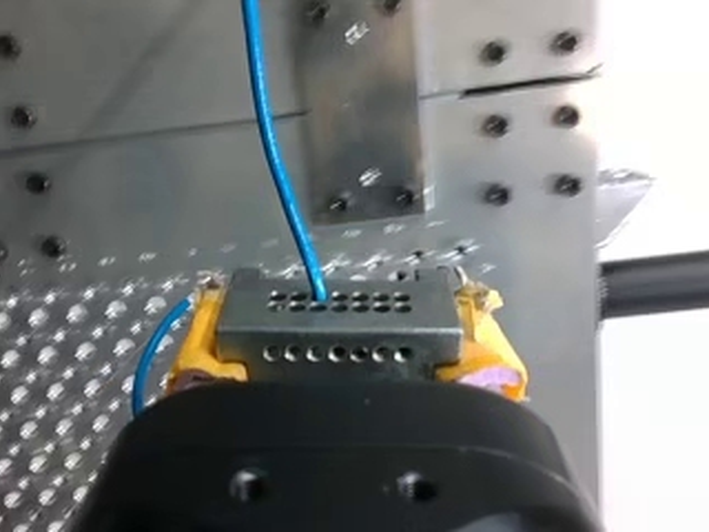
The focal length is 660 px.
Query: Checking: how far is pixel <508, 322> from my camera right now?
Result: About 33 cm.
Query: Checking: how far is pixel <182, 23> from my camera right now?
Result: About 29 cm.
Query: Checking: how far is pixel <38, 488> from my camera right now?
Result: About 36 cm.
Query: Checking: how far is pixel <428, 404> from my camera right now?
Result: About 8 cm.
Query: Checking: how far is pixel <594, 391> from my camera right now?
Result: About 33 cm.
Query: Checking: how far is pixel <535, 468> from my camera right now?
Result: About 8 cm.
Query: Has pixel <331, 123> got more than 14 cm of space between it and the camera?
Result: Yes.
